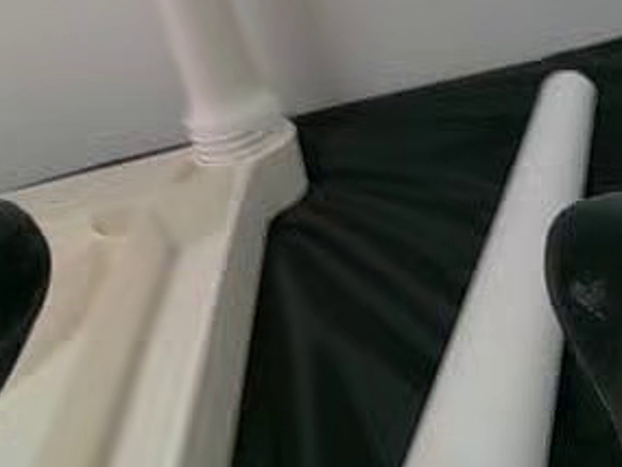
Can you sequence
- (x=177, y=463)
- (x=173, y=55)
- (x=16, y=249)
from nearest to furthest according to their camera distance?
(x=16, y=249) → (x=177, y=463) → (x=173, y=55)

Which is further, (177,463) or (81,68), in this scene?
(81,68)

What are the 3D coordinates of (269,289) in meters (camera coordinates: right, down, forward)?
(-0.020, 0.025, 0.410)

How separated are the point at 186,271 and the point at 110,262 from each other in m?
0.05

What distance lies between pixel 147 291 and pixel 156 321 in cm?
3.2

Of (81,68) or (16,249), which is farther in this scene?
(81,68)

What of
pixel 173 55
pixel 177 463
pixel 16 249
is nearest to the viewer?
pixel 16 249

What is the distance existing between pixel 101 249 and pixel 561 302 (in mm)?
372

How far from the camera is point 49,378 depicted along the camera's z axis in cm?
36.4

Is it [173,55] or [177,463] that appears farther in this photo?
[173,55]

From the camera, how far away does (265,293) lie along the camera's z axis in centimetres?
40.6

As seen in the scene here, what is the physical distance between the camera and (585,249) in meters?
0.10

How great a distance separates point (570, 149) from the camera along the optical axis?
402 millimetres

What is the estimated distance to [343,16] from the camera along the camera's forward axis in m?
0.49

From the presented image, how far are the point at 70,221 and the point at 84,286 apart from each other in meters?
0.06

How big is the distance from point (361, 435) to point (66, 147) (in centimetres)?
30.2

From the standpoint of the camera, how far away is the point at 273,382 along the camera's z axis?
0.34 metres

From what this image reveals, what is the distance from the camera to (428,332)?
1.137 feet

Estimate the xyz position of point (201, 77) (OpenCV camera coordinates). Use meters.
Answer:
(-0.061, -0.086, 0.480)

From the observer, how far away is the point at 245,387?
1.123 ft

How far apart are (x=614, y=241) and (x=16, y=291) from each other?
62 mm

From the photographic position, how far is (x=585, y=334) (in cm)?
10.1

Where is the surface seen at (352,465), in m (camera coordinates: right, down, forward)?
(0.012, 0.072, 0.285)
